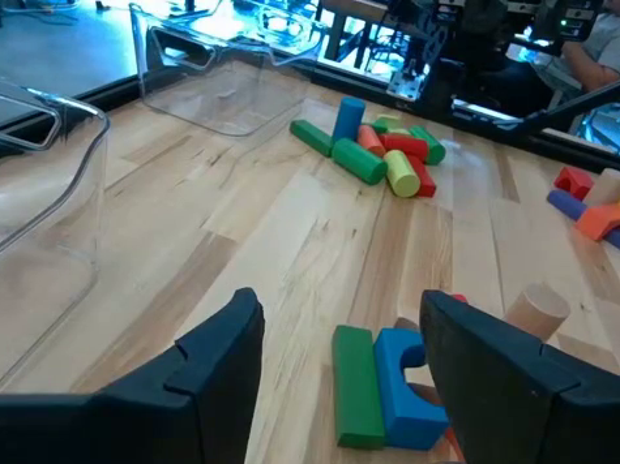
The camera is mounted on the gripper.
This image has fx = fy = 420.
**Which side of the blue block at (417, 422), right or left from the camera's view, is nearer to the wooden cylinder at (538, 312) for a hand to reach in?**
Right

**If the camera had to dodge the blue block at (417, 422), which way should it dodge, left or right?**
Left

**If the box drawn around the wooden cylinder at (538, 312) is expanded until it covers the green bar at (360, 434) too, which vertical edge of the box stays where it was, the left or right one?**
Right

